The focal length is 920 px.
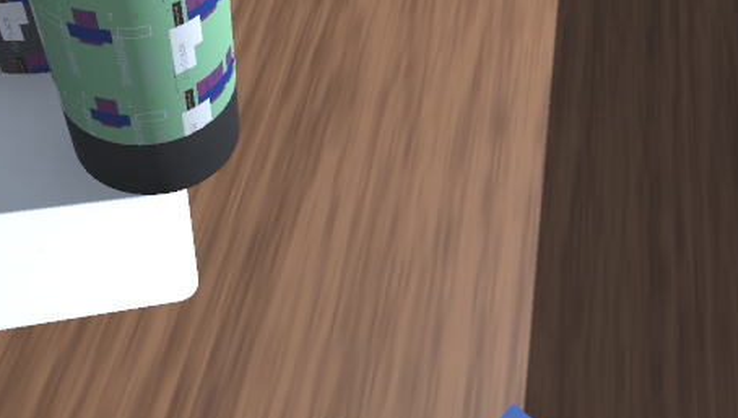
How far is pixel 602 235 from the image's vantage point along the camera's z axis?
47.6cm

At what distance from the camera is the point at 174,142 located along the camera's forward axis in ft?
1.465

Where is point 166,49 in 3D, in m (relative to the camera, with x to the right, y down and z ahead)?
(-0.088, -0.069, 0.399)

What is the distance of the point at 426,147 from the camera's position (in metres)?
0.505

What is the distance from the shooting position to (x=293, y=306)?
44.2 cm

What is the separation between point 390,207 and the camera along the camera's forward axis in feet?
1.572

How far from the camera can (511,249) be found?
1.535ft

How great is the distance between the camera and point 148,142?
0.441 metres

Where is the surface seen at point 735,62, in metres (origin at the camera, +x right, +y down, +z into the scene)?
(0.224, -0.089, 0.558)

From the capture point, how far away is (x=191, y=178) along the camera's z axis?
0.473 metres

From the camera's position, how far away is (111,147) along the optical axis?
0.446 metres

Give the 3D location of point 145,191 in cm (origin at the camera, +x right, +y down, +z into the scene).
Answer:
(-11.4, -0.9, 47.2)
